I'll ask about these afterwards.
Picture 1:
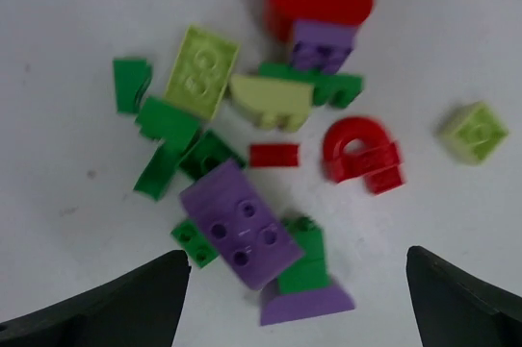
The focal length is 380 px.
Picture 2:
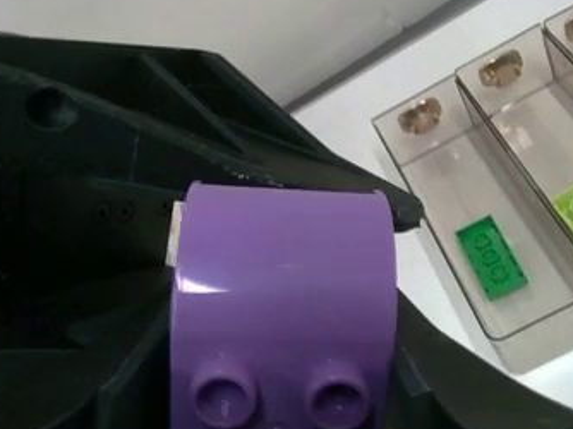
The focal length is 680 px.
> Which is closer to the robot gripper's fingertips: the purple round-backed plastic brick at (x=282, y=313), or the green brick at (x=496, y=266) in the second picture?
The purple round-backed plastic brick
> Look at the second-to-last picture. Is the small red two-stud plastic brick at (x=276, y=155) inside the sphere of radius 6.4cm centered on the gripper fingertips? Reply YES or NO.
NO
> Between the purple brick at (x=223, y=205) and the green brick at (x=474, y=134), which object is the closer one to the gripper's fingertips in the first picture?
The purple brick
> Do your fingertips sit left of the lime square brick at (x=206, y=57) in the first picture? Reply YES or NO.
NO
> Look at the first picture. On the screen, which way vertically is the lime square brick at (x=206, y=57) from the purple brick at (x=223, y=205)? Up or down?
Up
